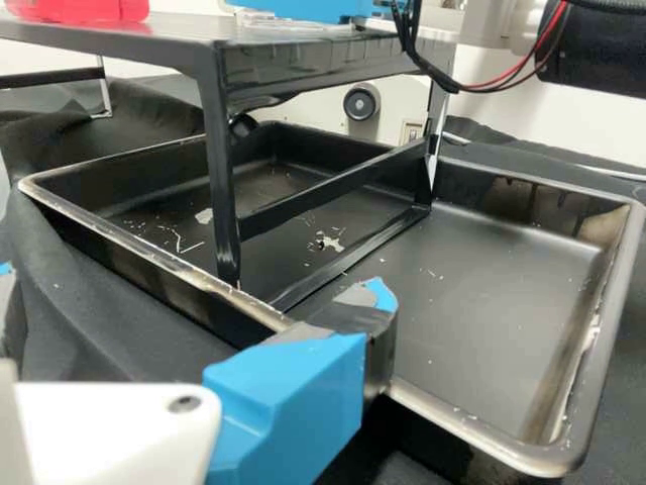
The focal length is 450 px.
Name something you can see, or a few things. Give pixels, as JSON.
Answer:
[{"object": "shallow black metal tray", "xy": [121, 234]}]

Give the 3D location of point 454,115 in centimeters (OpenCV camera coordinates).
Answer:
(19.3, -18.5, 65.3)

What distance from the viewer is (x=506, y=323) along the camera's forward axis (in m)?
0.27

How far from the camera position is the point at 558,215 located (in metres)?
0.36

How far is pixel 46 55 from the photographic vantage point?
2.119 ft

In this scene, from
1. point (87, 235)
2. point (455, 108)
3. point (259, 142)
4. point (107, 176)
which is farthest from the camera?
point (455, 108)

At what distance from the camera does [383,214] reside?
39.7 cm

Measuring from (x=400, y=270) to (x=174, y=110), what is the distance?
0.45 meters

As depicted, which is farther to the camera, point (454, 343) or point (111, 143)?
point (111, 143)

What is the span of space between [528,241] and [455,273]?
85mm

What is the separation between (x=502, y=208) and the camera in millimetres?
382

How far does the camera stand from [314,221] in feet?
1.25

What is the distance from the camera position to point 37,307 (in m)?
0.24

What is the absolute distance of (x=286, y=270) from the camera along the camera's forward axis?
1.029 ft

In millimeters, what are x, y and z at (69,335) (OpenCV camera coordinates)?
(-120, 44, 219)

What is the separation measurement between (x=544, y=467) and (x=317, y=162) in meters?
0.38

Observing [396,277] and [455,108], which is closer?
[396,277]

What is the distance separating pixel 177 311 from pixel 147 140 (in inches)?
14.68
